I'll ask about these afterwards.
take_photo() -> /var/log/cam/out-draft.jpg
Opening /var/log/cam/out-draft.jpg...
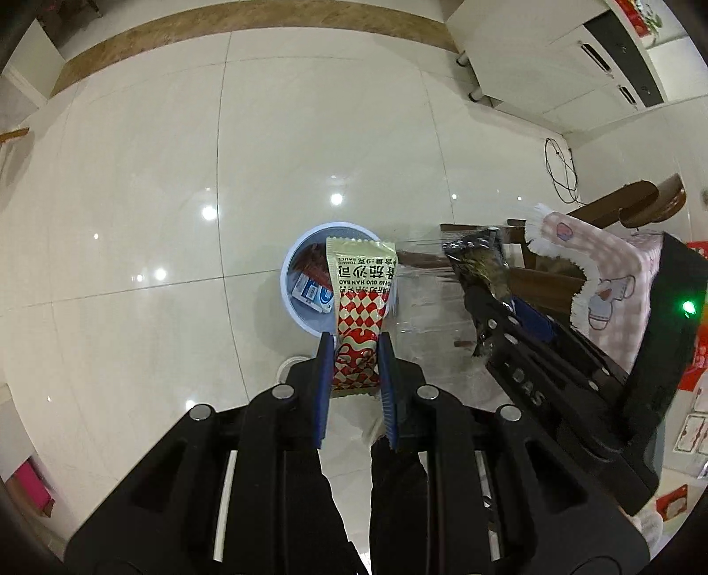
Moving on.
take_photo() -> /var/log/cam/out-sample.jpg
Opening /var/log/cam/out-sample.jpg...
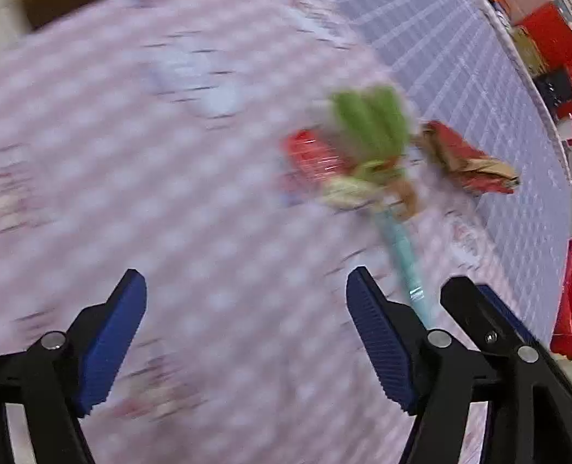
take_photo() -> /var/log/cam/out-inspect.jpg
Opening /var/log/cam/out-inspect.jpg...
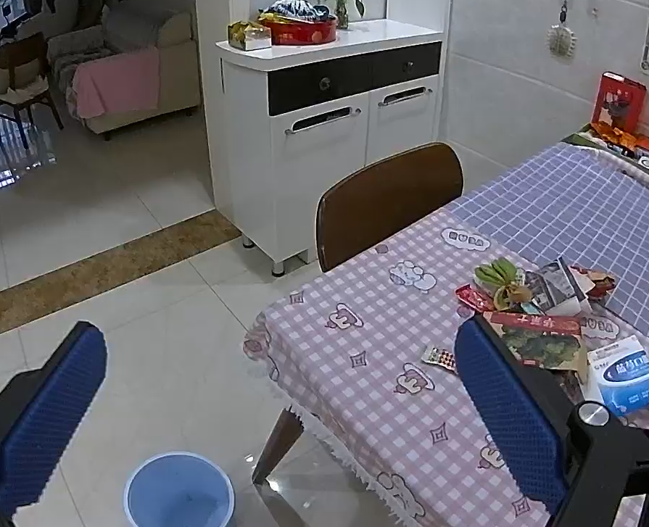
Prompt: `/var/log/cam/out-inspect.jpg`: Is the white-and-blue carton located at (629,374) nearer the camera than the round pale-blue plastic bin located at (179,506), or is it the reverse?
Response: the white-and-blue carton

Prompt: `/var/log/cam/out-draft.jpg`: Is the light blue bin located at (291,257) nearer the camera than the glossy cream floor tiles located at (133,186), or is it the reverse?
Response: the light blue bin

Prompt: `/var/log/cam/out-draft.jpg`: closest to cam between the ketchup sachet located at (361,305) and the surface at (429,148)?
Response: the ketchup sachet located at (361,305)

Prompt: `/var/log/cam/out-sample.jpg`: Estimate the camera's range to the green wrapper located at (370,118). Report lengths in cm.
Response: around 24.9 centimetres

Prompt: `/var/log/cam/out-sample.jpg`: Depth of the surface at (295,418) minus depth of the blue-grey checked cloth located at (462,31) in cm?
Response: around -26.4 centimetres

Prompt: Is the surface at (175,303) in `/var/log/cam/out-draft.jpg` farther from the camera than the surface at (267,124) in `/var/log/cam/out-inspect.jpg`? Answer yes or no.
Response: no

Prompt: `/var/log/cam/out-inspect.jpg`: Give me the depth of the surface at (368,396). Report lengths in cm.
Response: around 54.7 centimetres

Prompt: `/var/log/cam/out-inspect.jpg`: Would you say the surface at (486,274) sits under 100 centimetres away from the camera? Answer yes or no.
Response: yes

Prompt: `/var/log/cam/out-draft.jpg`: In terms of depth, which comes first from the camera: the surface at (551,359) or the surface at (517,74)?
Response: the surface at (551,359)

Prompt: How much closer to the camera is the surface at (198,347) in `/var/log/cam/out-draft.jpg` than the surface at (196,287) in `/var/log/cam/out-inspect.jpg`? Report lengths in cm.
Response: 100.6 centimetres

